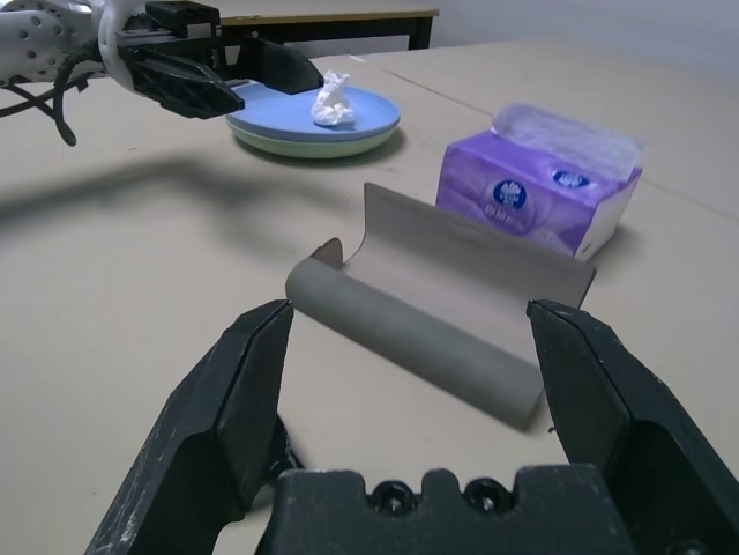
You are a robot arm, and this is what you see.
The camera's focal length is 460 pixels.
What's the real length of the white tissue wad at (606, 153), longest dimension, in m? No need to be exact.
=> 0.11 meters
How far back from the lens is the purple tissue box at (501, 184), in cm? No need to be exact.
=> 32 centimeters
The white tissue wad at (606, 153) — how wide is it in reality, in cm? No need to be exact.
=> 3 centimeters
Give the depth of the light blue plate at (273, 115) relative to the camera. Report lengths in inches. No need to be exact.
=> 21 inches
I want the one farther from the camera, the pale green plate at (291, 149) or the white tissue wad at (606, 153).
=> The pale green plate
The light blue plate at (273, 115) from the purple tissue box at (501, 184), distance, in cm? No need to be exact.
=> 31 centimeters
